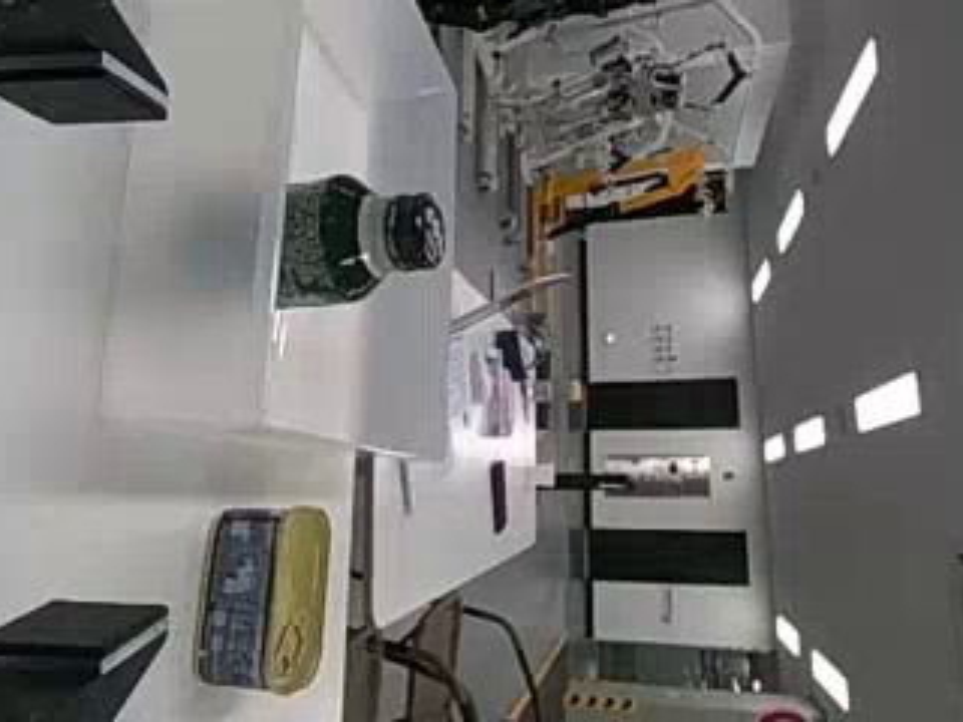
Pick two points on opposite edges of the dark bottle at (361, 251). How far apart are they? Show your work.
Real size ≈ 5.5 cm
Edge pixels: (361, 185), (361, 296)
Size in pixels = 296 - 185 = 111 px
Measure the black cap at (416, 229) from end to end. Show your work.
Real size ≈ 3.5 cm
Edge pixels: (416, 197), (416, 269)
Size in pixels = 269 - 197 = 72 px
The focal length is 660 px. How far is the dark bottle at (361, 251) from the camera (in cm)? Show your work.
Depth = focal length × real size / size in pixels = 660 × 5.5 / 111 = 32.7 cm
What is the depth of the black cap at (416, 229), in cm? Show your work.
Depth = focal length × real size / size in pixels = 660 × 3.5 / 72 = 32.1 cm
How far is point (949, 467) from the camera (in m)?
3.50
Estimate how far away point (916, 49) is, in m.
3.93
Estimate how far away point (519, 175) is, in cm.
521.5
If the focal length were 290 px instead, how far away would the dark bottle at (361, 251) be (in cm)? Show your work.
Depth = focal length × real size / size in pixels = 290 × 5.5 / 111 = 14.4 cm
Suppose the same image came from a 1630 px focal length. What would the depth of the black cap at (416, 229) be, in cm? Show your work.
Depth = focal length × real size / size in pixels = 1630 × 3.5 / 72 = 79.2 cm
